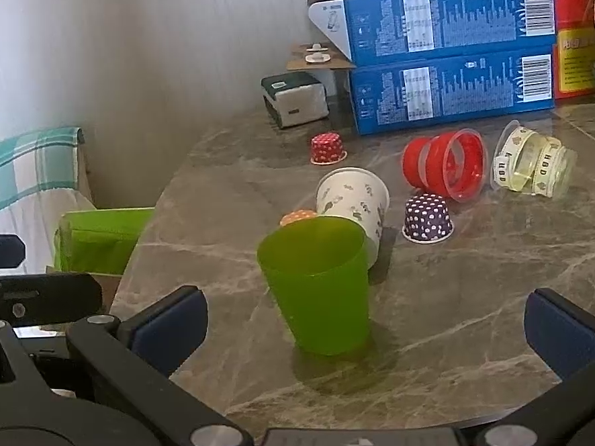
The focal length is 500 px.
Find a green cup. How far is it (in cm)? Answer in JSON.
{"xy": [330, 301], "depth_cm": 31.9}
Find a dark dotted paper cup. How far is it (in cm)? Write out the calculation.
Position in the image: (426, 223)
Edge pixels: (428, 193), (428, 244)
Apparent size = 244 - 193 = 51 px
Real size ~ 4.8 cm
Depth = focal length * real size / apparent size = 500 * 4.8 / 51 = 47.1 cm
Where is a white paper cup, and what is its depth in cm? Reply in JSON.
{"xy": [352, 193], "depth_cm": 44.5}
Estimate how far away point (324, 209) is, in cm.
44.1
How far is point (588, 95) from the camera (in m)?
0.78
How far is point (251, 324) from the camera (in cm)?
39.2
